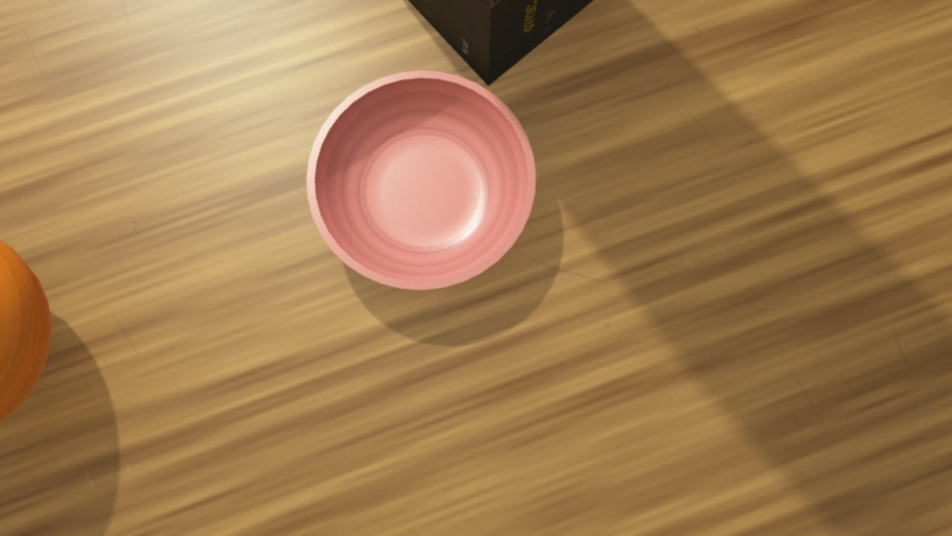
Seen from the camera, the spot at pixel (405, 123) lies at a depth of 34.3 cm.
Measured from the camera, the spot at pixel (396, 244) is 33.4 cm away.
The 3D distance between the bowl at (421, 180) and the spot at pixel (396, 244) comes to 2.8 cm.
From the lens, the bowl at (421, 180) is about 34.0 cm away.
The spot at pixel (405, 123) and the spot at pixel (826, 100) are 17.1 cm apart.
